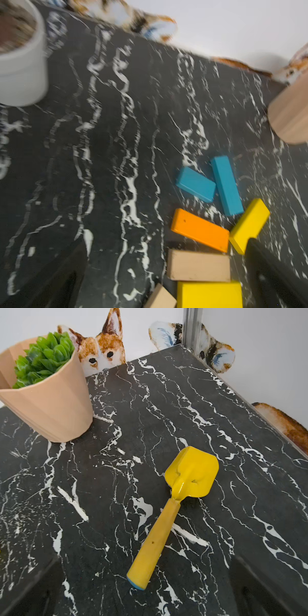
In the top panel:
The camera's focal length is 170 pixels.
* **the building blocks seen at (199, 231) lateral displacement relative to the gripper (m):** right by 0.046
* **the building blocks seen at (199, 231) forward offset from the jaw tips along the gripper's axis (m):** 0.106
